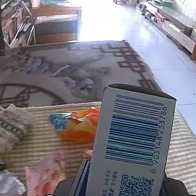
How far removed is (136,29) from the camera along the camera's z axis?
3.041 meters

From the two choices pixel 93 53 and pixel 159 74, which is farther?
pixel 159 74

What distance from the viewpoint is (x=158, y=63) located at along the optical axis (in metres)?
2.156

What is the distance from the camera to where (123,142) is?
85 millimetres

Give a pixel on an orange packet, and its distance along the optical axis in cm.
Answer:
[80,124], 31.2 cm

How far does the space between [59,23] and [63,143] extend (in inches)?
71.79

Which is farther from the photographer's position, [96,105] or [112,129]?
[96,105]

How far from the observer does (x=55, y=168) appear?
0.860 feet

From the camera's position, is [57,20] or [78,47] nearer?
[78,47]

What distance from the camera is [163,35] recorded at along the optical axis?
9.678ft

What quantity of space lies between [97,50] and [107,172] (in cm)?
60.7

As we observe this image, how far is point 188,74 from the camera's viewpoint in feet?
6.726

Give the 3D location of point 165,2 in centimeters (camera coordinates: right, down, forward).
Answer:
(123.3, -189.6, 313.8)

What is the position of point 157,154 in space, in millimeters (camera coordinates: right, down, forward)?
(28, 27, 83)

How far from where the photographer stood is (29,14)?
65.42 inches

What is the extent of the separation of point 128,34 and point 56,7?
52.80 inches

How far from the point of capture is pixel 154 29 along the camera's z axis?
315.3cm

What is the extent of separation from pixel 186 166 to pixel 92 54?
18.09 inches

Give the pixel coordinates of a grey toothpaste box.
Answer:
[127, 176]
